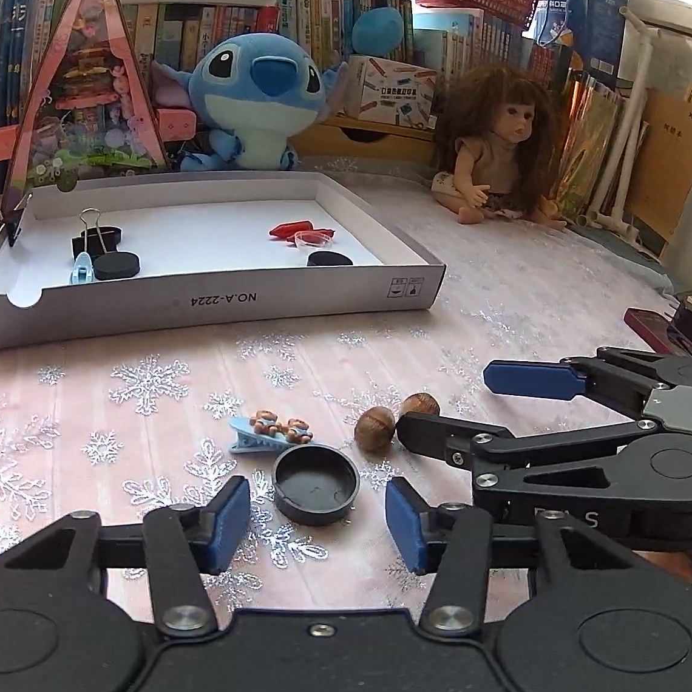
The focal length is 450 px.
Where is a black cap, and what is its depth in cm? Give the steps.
Position in the image: (317, 485)
Edges: (273, 477), (357, 493)
Size in the image = √((357 - 273)² + (493 - 477)²) = 86 px
Real size ≈ 3.3 cm
Depth = focal length × real size / size in the image = 450 × 3.3 / 86 = 17.3 cm
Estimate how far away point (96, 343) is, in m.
0.23
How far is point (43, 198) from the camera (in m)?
0.34
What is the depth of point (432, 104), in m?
0.57
